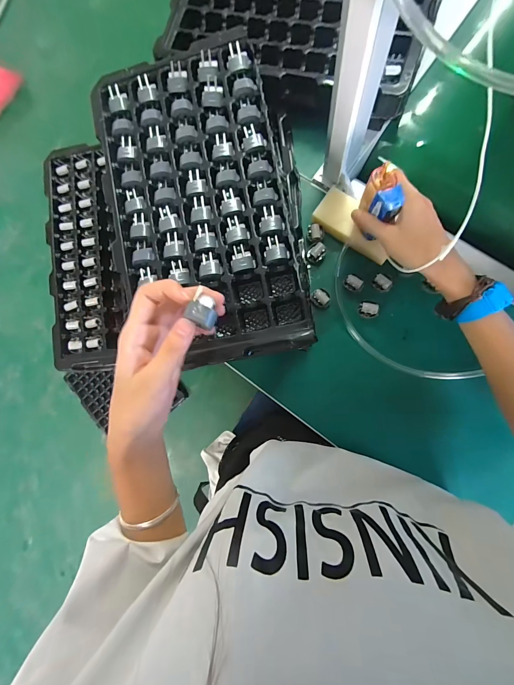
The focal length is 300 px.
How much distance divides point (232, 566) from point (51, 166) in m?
0.62

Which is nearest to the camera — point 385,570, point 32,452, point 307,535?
point 385,570

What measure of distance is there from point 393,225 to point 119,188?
32.0 centimetres

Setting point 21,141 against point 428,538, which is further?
point 21,141

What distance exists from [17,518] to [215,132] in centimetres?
180.3

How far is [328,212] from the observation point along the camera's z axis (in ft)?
1.38

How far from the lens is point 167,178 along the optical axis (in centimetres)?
34.6

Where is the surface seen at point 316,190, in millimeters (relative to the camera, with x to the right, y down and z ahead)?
(89, -228, 451)

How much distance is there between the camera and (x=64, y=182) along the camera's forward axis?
0.49m

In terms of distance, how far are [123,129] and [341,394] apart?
0.44 m

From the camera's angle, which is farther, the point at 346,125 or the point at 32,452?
the point at 32,452

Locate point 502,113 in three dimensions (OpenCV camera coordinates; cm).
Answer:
(37.3, -34.8, 45.7)

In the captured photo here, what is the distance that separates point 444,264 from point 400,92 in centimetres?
23.6

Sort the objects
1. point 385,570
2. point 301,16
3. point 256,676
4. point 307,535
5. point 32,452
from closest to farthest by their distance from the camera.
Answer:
point 256,676, point 385,570, point 307,535, point 301,16, point 32,452

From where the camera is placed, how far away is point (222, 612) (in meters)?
0.18

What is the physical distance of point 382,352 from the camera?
434 mm

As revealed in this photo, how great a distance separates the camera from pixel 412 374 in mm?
402

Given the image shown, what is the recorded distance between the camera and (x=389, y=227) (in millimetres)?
346

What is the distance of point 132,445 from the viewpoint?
24.8 centimetres

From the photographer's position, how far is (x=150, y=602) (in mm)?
223

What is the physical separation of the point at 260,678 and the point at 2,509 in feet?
5.84

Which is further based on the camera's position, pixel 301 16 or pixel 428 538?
pixel 301 16

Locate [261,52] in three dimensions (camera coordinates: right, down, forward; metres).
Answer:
(0.006, -0.401, 0.415)
